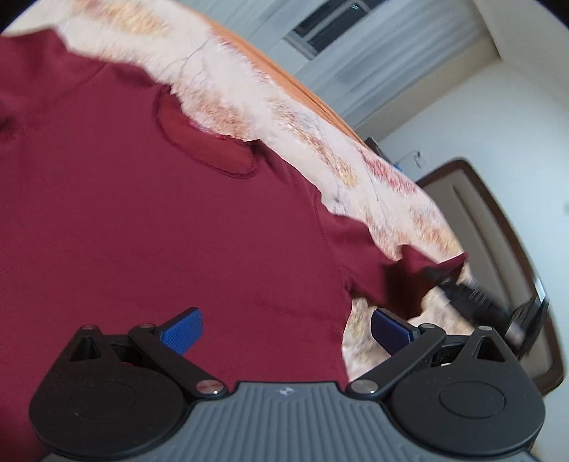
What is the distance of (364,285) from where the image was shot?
1.137 ft

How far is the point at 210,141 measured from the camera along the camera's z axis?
280 millimetres

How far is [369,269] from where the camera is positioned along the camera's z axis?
0.380m

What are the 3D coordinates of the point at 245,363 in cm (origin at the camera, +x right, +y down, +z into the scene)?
(-3.1, 8.4, 17.5)

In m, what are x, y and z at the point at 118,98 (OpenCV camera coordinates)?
(-0.164, -0.142, 0.185)

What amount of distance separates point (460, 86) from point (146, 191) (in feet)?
10.257

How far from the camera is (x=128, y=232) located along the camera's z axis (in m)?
0.156

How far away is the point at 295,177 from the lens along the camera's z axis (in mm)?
366

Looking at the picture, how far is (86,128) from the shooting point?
15.1cm

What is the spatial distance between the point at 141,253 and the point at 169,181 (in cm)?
7.6

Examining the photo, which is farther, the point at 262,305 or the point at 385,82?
the point at 385,82

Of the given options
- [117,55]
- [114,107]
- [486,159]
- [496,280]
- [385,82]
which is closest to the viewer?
[114,107]

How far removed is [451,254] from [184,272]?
894 millimetres

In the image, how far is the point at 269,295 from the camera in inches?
8.95

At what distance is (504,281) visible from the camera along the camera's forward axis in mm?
1122

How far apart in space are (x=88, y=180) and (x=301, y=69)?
2.553 metres

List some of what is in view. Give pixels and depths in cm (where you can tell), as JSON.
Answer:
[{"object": "dark red long-sleeved sweater", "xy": [149, 214], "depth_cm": 17.6}, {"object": "sleeve", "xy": [401, 273]}, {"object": "window", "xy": [330, 25]}, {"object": "brown padded headboard", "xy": [498, 220], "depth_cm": 128.0}]

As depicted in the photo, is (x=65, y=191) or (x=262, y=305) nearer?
(x=65, y=191)
